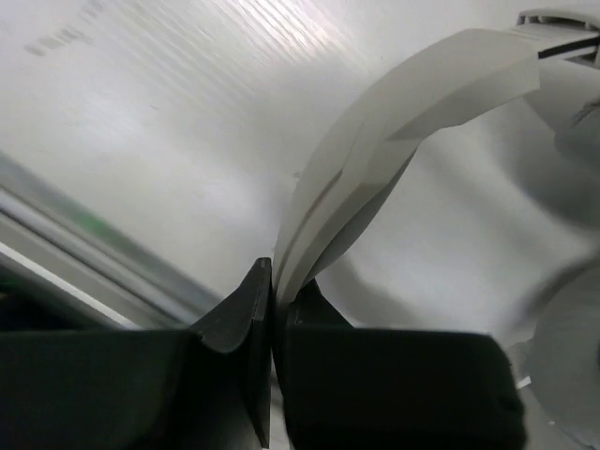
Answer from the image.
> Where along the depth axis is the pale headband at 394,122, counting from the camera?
8.2 cm
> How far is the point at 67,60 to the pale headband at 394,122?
16.4 cm
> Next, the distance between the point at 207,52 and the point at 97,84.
5.5 cm
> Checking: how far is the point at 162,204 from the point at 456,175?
15.3 cm
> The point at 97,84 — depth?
17.2 cm
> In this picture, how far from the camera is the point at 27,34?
16.5 cm
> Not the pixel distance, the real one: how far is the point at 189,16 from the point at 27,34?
7.5 cm
